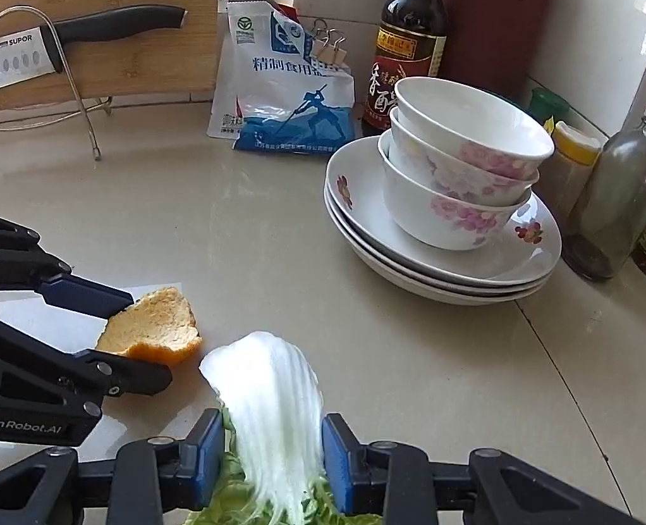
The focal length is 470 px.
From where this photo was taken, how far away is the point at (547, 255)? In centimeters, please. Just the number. 30.7
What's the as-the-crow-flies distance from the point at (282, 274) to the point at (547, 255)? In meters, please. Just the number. 0.186
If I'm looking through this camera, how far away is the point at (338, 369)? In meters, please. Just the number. 0.260
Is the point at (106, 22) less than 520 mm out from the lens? Yes
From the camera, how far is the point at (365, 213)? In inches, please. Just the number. 13.5
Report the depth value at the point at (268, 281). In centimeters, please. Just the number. 30.3
